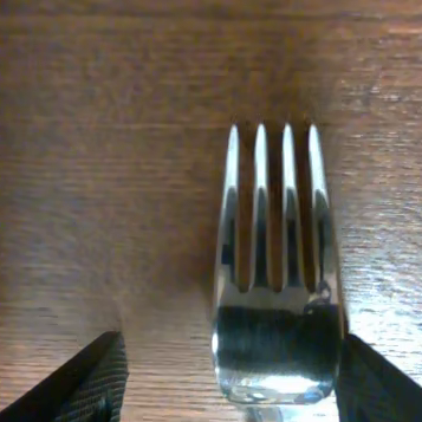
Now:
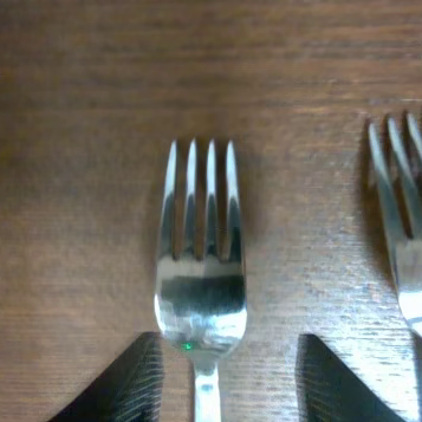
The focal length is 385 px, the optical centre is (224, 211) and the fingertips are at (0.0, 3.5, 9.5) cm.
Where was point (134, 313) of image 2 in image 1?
[141, 311]
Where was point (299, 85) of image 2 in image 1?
out of view
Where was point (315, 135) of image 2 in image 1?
[409, 68]
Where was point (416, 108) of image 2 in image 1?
out of view
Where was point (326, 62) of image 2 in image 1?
out of view
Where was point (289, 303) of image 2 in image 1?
[351, 304]
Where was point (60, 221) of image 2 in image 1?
[43, 179]
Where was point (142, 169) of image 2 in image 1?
[162, 107]
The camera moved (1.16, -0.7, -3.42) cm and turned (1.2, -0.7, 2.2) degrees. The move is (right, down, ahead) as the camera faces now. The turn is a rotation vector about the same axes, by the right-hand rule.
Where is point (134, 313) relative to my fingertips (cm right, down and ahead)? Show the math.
Same point in image 1: (141, 311)
Lens distortion: small
With the camera's turn undone = (141, 311) rotated by (-1.2, 0.7, -2.2) degrees = (150, 322)
Disparity in x = 150 - 134 = 16 px
Pixels from centre = 150 - 224 = -74 px
Depth = (focal length * move right - pixels from centre * move ahead) / disparity = (385 * 1.16 - (-74) * (-3.42)) / 16 = (446.6 - 253.08) / 16 = 193.52 / 16 = 12.1 cm
Right of the camera = (x - centre x) * depth / focal length = (134 - 224) * 12.1 / 385 = -2.8 cm
Down from the camera = (y - centre y) * depth / focal length = (313 - 211) * 12.1 / 385 = 3.2 cm
Offset = (right, down, depth) - fingertips = (-2.8, 3.2, 12.1) - (0.0, 3.5, 9.5) = (-2.8, -0.3, 2.6) cm
Between the fingers? no
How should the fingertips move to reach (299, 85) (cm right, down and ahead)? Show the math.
Same point in image 1: out of view, so can't triangulate
Depth by eye ~ 11.0 cm
Right of the camera = (x - centre x) * depth / focal length = (299 - 224) * 11.0 / 385 = 2.1 cm
Down from the camera = (y - centre y) * depth / focal length = (85 - 211) * 11.0 / 385 = -3.6 cm
Offset = (right, down, depth) - fingertips = (2.1, -3.6, 11.0) - (0.0, 3.5, 9.5) = (2.1, -7.1, 1.5) cm
Between the fingers? no
